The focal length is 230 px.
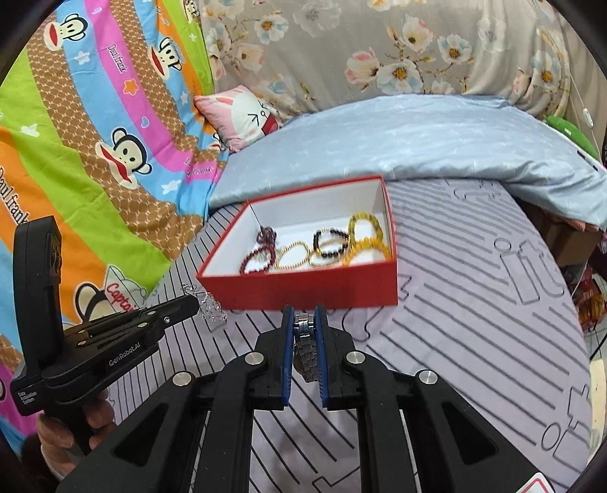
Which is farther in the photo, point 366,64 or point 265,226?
point 366,64

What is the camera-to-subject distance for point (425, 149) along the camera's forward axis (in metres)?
0.42

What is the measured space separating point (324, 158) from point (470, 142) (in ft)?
1.23

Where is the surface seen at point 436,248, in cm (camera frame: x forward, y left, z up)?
(26.4, -16.5, 0.9)

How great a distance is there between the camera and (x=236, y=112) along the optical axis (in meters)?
0.89

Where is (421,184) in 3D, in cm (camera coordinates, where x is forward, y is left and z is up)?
(38.2, -21.5, 13.0)

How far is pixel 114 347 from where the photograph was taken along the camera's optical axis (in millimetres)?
89

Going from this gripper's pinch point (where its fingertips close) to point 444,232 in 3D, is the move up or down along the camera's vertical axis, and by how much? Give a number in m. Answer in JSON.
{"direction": "up", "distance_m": 0.067}

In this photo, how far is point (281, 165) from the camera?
58.0cm

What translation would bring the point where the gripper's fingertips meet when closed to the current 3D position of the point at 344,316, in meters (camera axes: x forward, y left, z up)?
(0.112, -0.041, -0.029)

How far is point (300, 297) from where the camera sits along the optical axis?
24.6 centimetres

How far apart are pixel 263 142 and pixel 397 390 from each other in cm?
100.8

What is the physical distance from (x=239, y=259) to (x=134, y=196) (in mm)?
380

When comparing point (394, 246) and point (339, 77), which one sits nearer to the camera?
point (394, 246)

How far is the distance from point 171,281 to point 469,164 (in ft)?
2.02

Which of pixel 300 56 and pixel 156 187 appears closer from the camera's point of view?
pixel 156 187

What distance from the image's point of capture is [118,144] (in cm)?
45.6

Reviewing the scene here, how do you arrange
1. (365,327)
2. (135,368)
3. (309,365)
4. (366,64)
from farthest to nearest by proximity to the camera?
1. (366,64)
2. (135,368)
3. (365,327)
4. (309,365)

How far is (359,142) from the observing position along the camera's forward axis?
0.56 m

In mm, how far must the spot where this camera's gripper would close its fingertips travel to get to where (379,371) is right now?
65

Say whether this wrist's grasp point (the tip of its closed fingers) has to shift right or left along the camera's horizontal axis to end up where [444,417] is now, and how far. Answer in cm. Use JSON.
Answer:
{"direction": "right", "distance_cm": 3.8}

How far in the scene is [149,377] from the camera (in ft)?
0.80

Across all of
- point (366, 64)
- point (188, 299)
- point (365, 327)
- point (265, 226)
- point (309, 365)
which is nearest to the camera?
point (309, 365)

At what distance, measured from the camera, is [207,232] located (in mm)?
505

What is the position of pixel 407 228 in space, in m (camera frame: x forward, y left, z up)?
(0.308, -0.145, 0.037)

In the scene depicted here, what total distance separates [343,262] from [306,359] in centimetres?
19.5

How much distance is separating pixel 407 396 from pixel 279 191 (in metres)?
0.49
